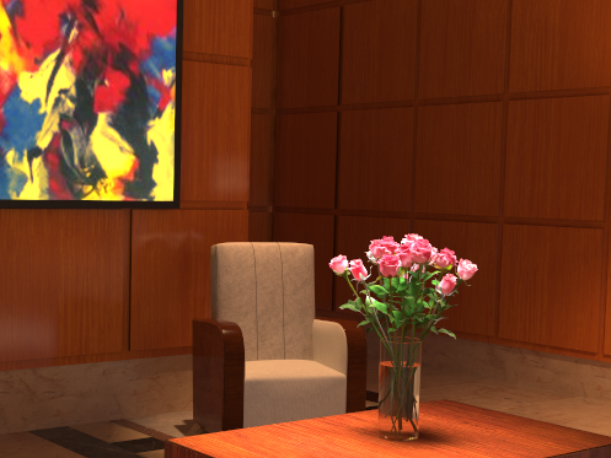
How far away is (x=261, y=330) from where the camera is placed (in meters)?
5.54

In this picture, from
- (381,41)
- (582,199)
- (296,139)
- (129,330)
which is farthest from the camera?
(296,139)

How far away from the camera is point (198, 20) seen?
5897 millimetres

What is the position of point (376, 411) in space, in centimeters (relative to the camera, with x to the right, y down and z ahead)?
(23, 60, 355)

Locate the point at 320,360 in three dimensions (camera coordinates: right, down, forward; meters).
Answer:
(0.07, 0.67, 5.58)

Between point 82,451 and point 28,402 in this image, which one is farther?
point 28,402

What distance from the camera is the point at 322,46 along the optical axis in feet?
28.3

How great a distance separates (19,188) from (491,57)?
3503 mm

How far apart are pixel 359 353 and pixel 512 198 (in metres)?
2.32

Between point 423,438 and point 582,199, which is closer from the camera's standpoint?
point 423,438

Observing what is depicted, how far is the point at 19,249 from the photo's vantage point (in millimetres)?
5263

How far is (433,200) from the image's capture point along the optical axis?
25.4 feet

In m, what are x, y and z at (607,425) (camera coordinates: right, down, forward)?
(1.64, 1.07, 6.02)

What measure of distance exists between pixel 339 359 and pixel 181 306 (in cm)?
104

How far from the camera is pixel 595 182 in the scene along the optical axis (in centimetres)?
673

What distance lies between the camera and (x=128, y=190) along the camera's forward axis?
5.58 m

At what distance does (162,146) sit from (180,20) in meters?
0.67

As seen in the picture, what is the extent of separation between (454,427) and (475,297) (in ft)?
13.6

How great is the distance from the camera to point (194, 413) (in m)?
5.50

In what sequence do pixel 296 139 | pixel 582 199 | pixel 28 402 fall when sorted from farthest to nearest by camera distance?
pixel 296 139
pixel 582 199
pixel 28 402

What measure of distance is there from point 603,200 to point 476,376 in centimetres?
153

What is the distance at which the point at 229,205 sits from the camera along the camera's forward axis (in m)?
6.11

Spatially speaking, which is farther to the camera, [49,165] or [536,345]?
[536,345]
